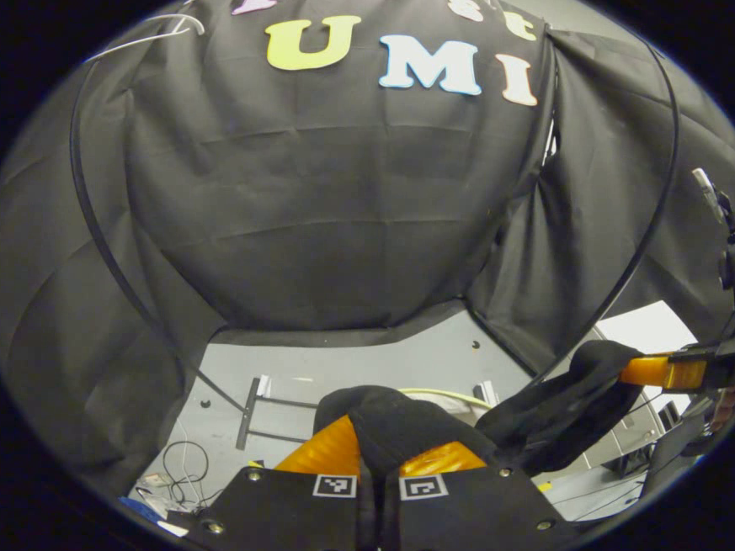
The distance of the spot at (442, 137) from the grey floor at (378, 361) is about 93.7 cm.
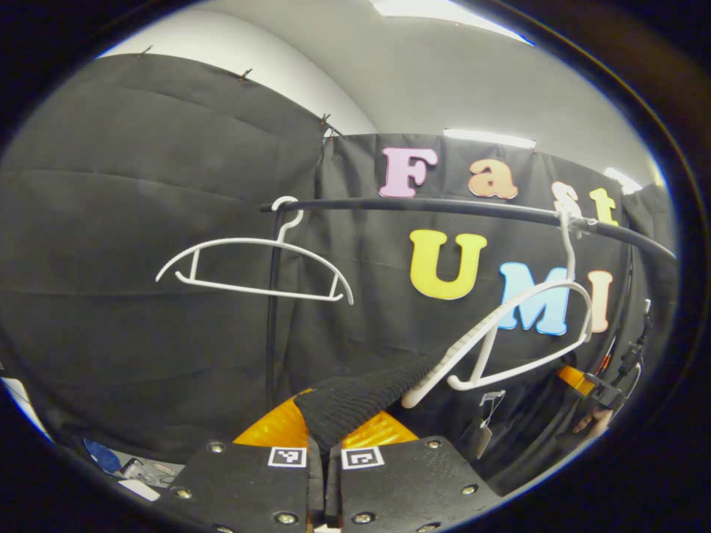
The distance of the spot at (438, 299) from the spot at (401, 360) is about 33.8 cm.
